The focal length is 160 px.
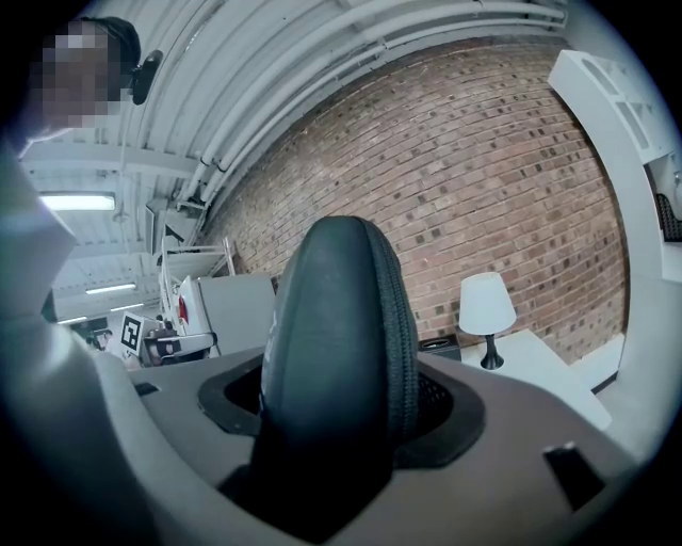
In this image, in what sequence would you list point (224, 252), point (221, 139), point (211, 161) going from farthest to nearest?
point (224, 252) → point (211, 161) → point (221, 139)

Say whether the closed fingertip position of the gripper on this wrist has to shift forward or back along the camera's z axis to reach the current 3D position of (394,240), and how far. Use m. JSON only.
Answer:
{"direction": "forward", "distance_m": 0.672}

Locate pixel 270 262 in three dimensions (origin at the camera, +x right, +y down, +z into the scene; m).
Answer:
(-0.566, -0.047, 1.225)

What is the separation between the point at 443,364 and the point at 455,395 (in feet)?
0.071

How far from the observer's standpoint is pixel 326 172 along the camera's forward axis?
0.923m

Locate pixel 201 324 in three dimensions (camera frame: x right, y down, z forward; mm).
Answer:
(-698, 282, 635)

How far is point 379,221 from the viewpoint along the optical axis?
803 millimetres

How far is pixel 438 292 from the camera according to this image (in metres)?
0.699

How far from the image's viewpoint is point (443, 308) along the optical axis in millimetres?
691

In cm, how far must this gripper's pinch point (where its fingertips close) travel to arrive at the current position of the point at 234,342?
94.3

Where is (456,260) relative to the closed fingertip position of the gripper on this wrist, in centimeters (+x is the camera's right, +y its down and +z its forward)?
(54.2, -9.0, 54.3)

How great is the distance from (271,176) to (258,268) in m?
0.785

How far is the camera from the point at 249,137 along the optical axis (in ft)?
3.098

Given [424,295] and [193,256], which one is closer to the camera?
[424,295]

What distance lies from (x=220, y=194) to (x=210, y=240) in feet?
2.088

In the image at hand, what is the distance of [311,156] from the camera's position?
3.169ft

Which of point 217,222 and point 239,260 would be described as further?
point 217,222

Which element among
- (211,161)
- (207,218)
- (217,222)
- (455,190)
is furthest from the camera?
(207,218)

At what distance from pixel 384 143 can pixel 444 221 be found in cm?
53.9

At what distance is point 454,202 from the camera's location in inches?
24.66

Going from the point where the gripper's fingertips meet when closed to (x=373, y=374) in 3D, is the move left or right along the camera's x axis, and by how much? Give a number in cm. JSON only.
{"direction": "right", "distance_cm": 1.9}

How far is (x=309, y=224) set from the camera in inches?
39.90

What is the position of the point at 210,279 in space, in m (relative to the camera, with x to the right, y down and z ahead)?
(-0.728, 0.063, 0.752)

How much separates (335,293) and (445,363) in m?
0.065

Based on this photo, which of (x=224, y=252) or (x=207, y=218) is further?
(x=207, y=218)

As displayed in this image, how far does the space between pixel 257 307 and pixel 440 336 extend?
3.556 feet

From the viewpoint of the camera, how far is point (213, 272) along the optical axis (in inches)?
66.23
